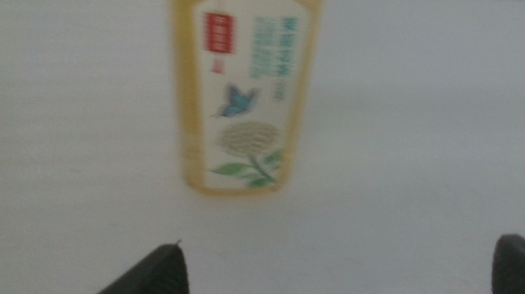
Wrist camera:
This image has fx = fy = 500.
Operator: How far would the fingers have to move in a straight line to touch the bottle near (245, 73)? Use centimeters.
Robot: Roughly 10.9 cm.
